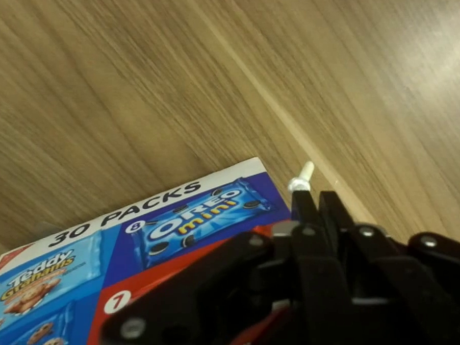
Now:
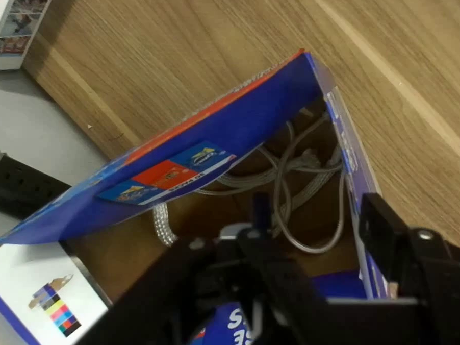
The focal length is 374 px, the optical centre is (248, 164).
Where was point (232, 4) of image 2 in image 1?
[142, 74]
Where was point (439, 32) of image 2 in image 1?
[378, 134]
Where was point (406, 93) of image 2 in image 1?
[341, 190]
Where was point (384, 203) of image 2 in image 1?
on the gripper
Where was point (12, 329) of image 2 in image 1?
out of view
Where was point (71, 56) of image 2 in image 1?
out of view
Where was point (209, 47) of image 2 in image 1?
[107, 125]
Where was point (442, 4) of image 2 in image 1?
[385, 107]
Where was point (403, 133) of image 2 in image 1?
hidden
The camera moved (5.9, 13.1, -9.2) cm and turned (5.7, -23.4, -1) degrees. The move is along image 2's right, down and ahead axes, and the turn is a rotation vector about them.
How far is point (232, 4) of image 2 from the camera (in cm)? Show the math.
In image 1: (142, 74)
Lens distortion: small
Without the rotation = (142, 74) rotated by (-5.7, 23.4, 1) degrees = (300, 115)
Shift in y = 115 - 4 = 111 px
Pixels from centre = 115 - 164 = -49 px
Depth = (focal length * move down - pixels from centre * move ahead) / shift = (374 * 13.1 - (-49) * (-9.2)) / 111 = (4899.4 - 450.8) / 111 = 4448.6 / 111 = 40.1 cm
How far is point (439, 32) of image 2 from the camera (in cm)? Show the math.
In image 1: (378, 134)
Lens distortion: small
Without the rotation = (378, 134) rotated by (-5.7, 23.4, 1) degrees = (591, 173)
Shift in x = 591 - 439 = 152 px
Pixels from centre = 591 - 248 = 343 px
Depth = (focal length * move right - pixels from centre * move ahead) / shift = (374 * 5.9 - 343 * (-9.2)) / 152 = (2206.6 - (-3155.6)) / 152 = 5362.2 / 152 = 35.3 cm
